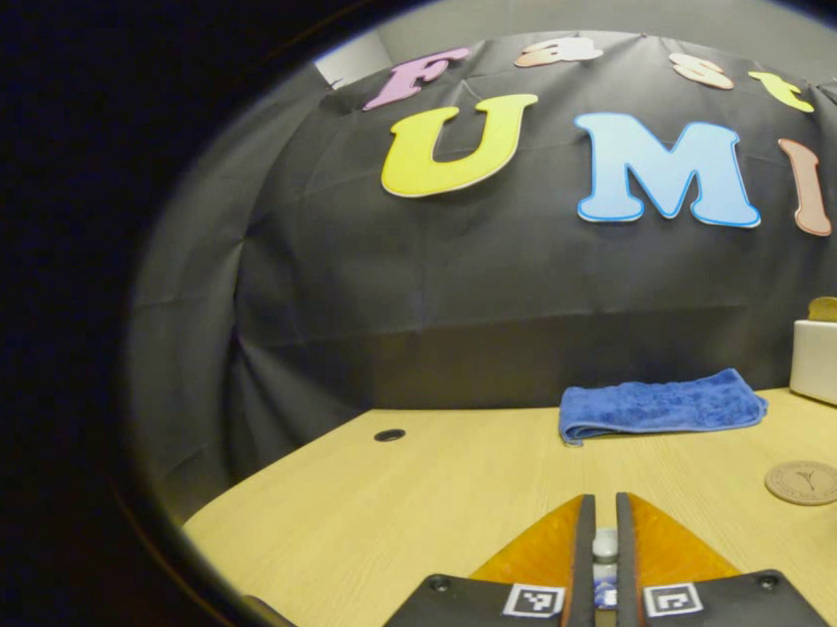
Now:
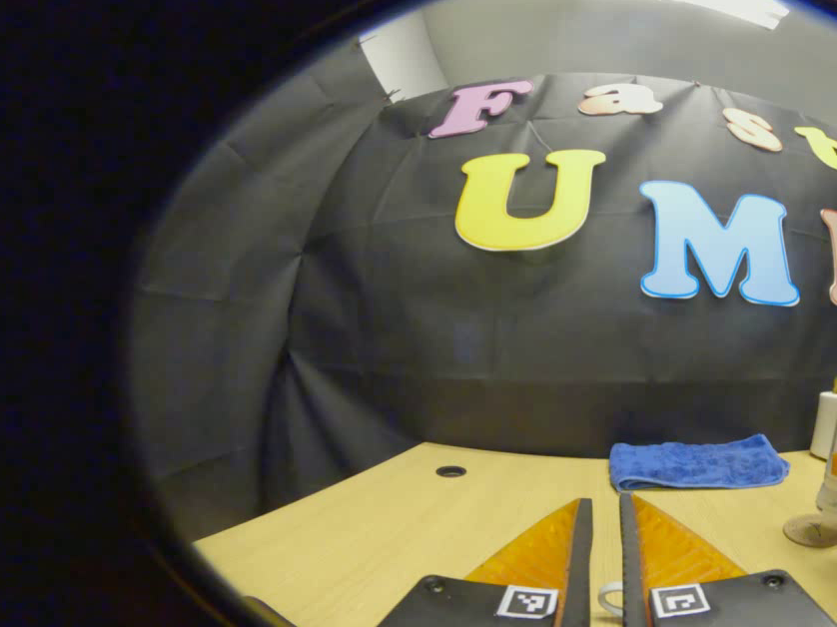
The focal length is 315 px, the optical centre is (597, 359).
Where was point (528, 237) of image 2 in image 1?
[454, 177]
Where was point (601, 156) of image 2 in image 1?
[533, 97]
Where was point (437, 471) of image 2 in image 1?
[378, 436]
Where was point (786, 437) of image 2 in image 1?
[761, 372]
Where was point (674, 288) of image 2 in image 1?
[616, 210]
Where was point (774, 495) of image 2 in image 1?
[752, 439]
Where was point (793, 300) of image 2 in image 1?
[753, 221]
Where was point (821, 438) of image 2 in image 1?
[804, 373]
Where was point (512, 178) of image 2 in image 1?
[440, 128]
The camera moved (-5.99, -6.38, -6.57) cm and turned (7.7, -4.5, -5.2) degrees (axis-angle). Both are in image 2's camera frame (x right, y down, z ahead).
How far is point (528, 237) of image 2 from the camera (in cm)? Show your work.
Match in image 1: (454, 177)
Lens distortion: too large to triangulate
Estimated depth: about 62.3 cm
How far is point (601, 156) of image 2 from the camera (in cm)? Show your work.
Match in image 1: (533, 97)
Lens distortion: too large to triangulate
Estimated depth: about 66.5 cm
